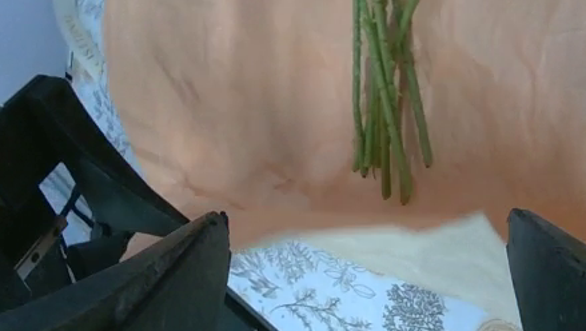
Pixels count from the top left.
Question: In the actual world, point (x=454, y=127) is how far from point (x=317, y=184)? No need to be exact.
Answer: 13 cm.

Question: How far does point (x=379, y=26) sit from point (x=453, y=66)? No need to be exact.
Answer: 5 cm.

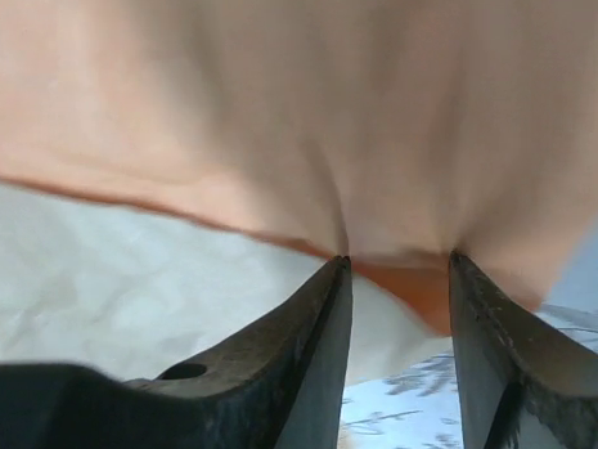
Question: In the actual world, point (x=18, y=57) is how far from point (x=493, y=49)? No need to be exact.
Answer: 10 cm.

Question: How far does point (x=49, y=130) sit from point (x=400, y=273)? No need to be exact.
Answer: 9 cm.

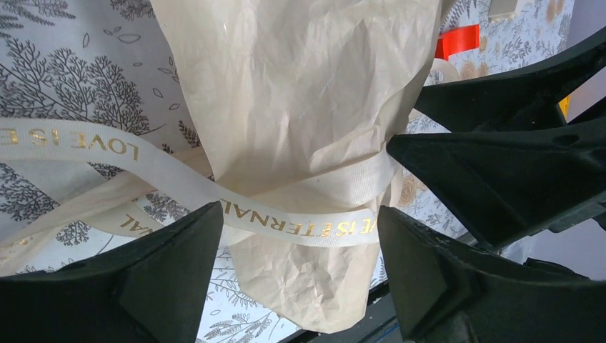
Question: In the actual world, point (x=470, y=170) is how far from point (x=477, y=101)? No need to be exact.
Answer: 8 cm.

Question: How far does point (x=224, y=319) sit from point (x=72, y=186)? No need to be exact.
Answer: 15 cm.

